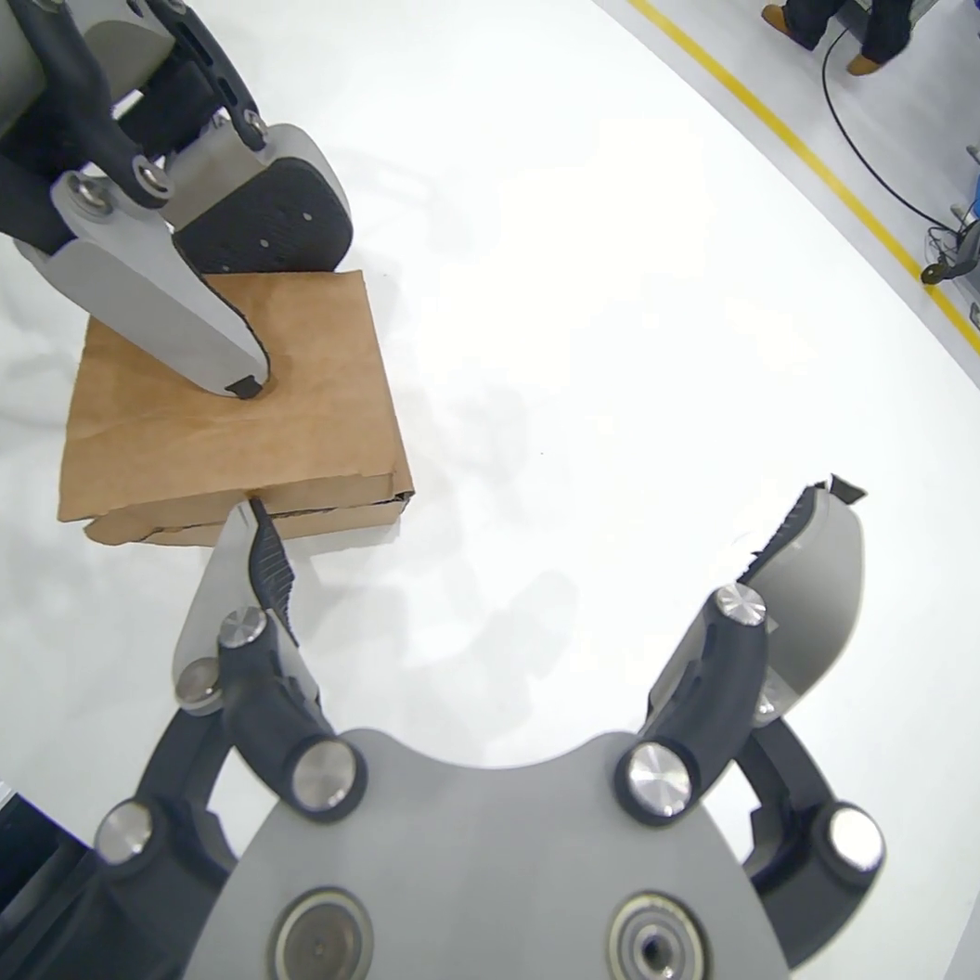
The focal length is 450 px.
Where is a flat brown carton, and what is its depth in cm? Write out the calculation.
Pixel: (237, 436)
Edge pixels: (67, 424), (390, 394)
Apparent span = √((390 - 67)² + (424 - 394)²) = 324 px
True span ≈ 8.5 cm
Depth = focal length · true span / apparent span = 450 · 8.5 / 324 = 11.8 cm
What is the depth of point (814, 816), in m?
0.062
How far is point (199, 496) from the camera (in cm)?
11.4
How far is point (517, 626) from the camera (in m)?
0.230
